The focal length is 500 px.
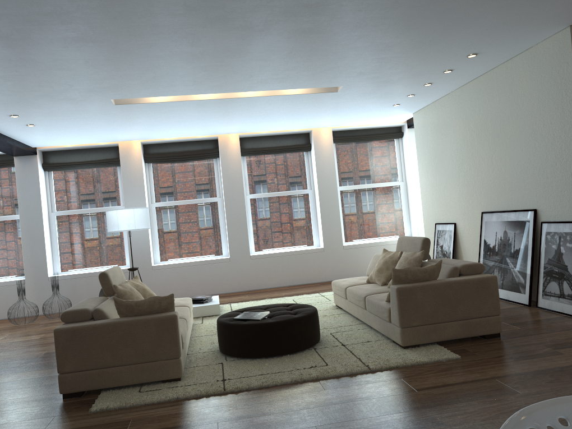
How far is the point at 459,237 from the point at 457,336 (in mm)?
3478

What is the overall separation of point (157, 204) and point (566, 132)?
7021mm

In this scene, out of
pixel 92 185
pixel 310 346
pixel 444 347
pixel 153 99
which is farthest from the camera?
pixel 92 185

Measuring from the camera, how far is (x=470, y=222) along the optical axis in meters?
7.41

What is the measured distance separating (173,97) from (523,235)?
4.78m

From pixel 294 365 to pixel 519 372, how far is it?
179 cm

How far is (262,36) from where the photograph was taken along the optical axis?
4586mm

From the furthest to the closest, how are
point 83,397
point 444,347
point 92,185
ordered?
point 92,185 → point 444,347 → point 83,397

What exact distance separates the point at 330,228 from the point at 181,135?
3.33 metres

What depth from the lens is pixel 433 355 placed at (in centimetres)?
426

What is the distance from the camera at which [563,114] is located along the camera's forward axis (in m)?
5.30

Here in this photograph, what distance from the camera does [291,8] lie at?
158 inches

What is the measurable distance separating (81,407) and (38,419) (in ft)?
1.00

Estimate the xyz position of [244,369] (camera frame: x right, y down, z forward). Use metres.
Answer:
(-0.37, 1.37, 4.37)

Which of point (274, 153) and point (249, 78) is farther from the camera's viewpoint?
point (274, 153)

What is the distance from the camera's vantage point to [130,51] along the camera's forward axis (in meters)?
4.63

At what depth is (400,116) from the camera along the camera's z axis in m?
9.28

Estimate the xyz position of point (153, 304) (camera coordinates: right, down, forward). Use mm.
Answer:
(-1136, 777, 4280)

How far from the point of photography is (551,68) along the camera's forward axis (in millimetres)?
5413

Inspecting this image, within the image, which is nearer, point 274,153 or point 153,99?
point 153,99

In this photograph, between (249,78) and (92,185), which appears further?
(92,185)

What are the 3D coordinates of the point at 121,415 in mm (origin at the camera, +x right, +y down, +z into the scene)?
(-1189, 1455, 3594)

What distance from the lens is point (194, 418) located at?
342cm
